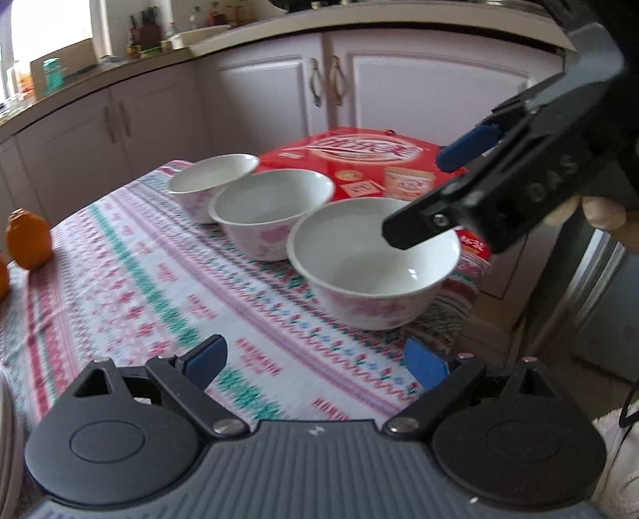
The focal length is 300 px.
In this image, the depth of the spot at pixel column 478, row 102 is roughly 49.3 cm.
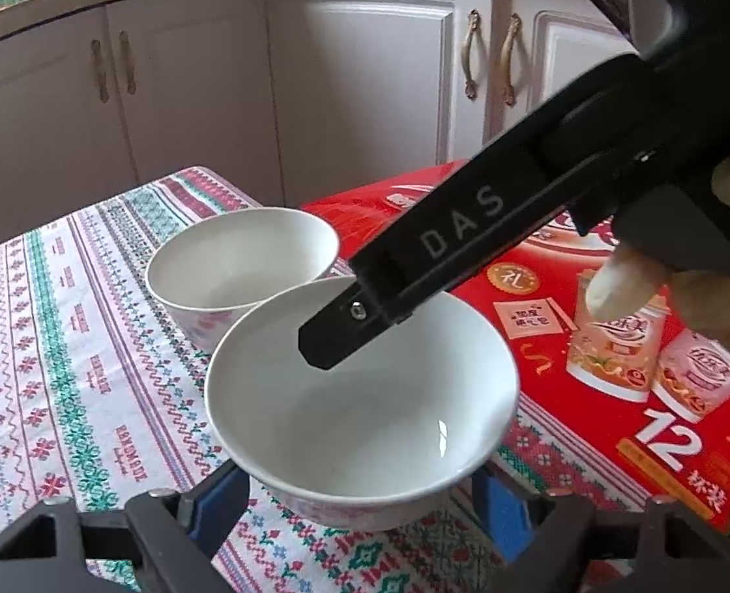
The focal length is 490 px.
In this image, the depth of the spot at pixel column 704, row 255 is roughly 10.6 cm.
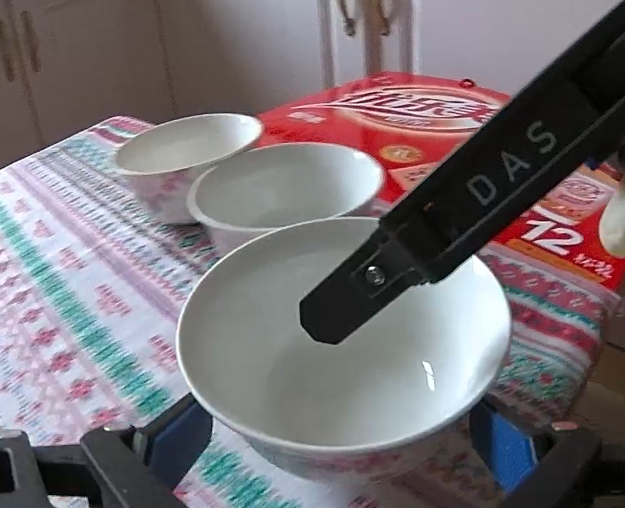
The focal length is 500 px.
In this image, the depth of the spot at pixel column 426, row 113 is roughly 53.1 cm.
